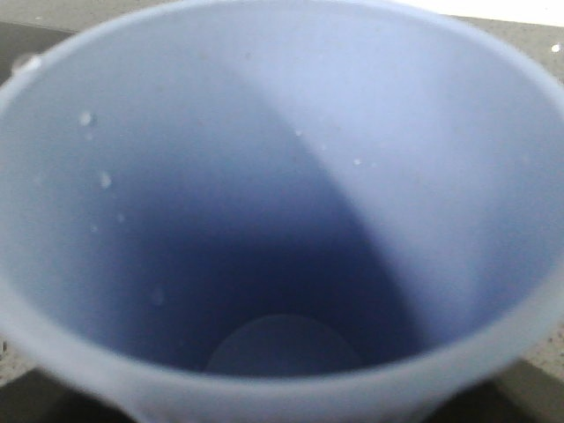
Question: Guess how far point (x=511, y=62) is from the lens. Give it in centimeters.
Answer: 8.0 centimeters.

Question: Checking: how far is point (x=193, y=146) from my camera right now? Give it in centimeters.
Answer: 10.5 centimeters.

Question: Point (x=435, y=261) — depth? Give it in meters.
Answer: 0.103 meters.

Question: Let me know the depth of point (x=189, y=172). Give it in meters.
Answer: 0.108 meters.

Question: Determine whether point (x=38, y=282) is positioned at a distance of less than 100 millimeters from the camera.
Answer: Yes.

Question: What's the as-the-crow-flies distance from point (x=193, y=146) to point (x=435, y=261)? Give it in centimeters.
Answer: 6.4 centimeters.

